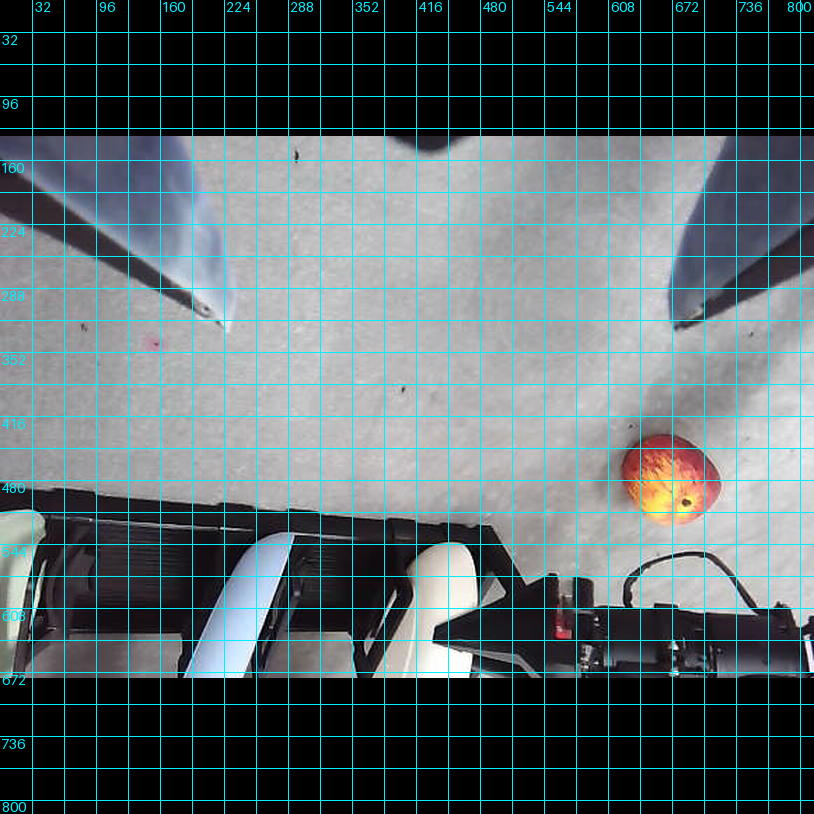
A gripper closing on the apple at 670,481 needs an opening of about 0.080 metres.
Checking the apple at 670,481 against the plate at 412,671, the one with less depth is the plate.
